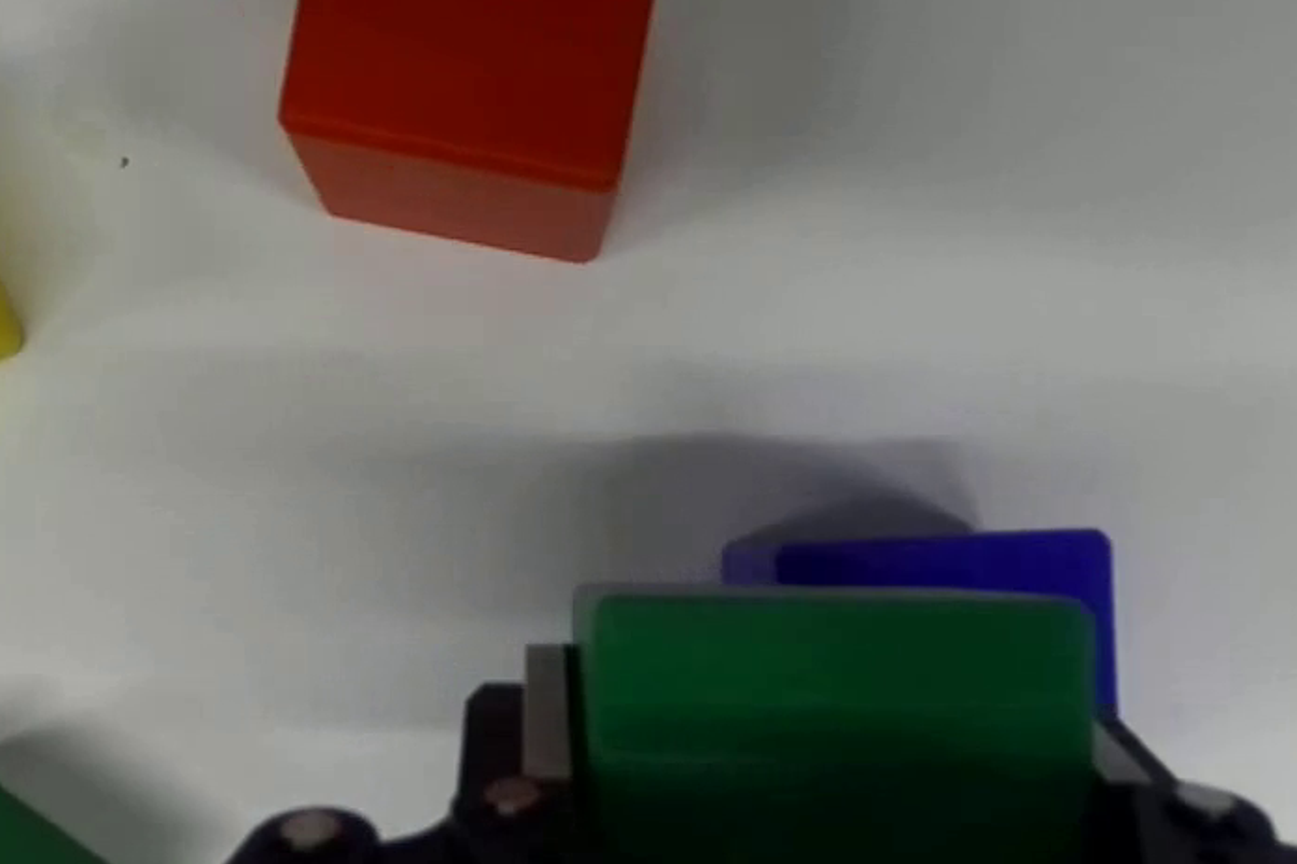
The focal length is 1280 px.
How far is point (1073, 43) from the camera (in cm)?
23.1
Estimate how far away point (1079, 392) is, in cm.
23.3
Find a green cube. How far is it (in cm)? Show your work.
Pixel: (836, 734)
Edges: (595, 798), (1083, 806)
Span in the image = sqrt((1083 - 595)^2 + (806 - 798)^2) = 488 px
True span: about 5.1 cm
Depth = focal length * true span / span in the image = 1280 * 5.1 / 488 = 13.4 cm
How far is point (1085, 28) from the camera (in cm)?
23.1
